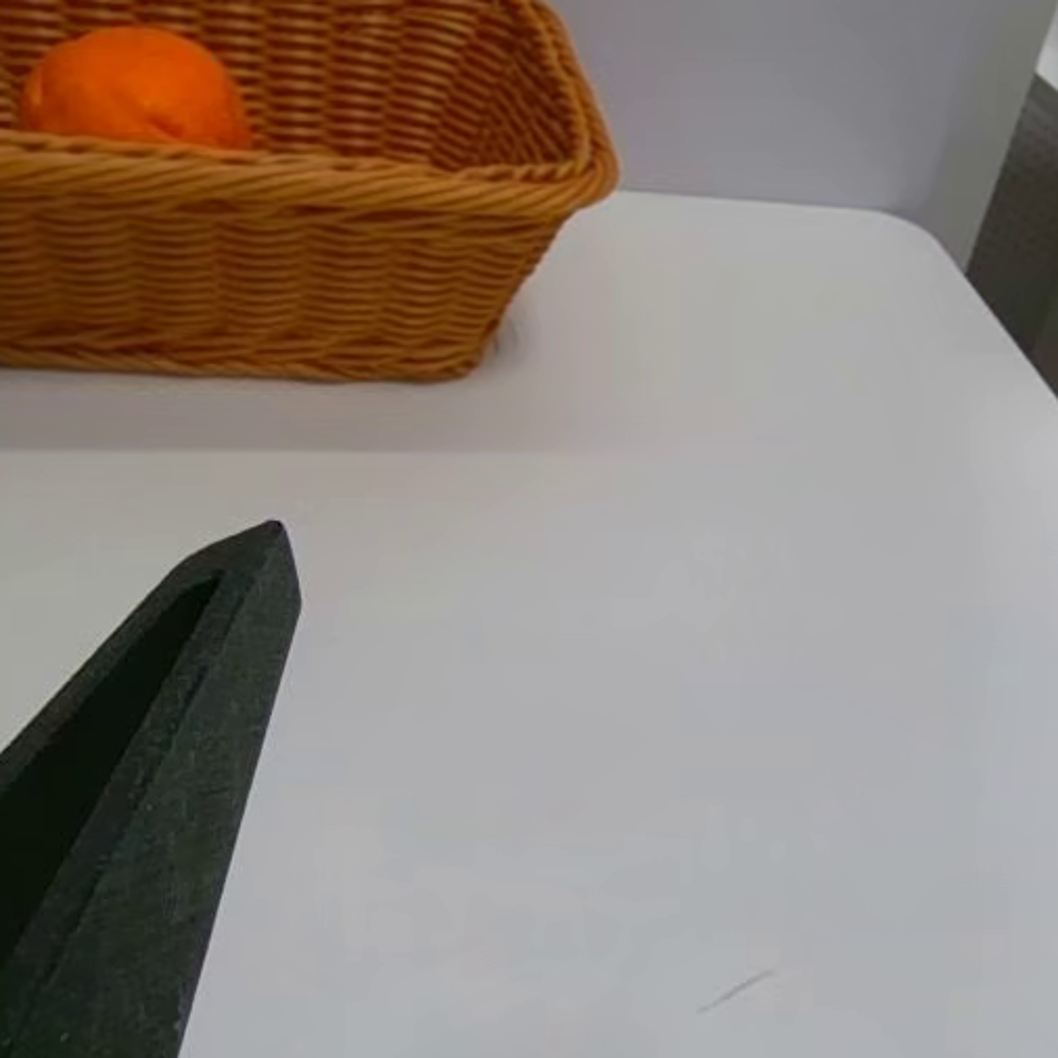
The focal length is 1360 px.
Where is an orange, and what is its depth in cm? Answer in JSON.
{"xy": [126, 84], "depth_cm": 40.9}
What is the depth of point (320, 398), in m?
0.44
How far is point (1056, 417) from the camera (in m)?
0.52
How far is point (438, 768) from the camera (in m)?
0.34
